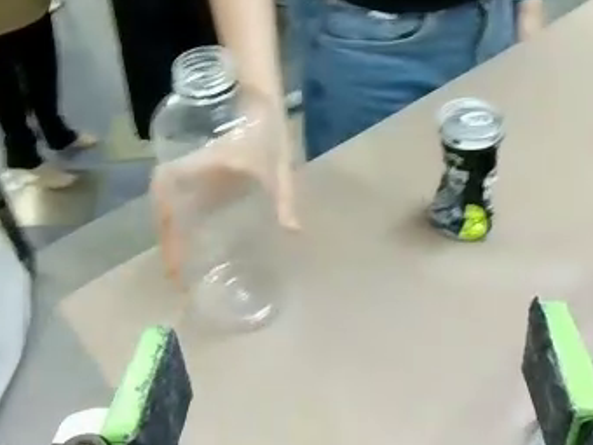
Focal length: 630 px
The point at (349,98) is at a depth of 0.858 m.
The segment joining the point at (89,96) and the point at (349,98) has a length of 1.874 m.
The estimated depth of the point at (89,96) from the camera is 2.454 m.
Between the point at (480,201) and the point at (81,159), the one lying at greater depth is the point at (81,159).
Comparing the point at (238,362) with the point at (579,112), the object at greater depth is the point at (579,112).
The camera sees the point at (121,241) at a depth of 1.840 m.
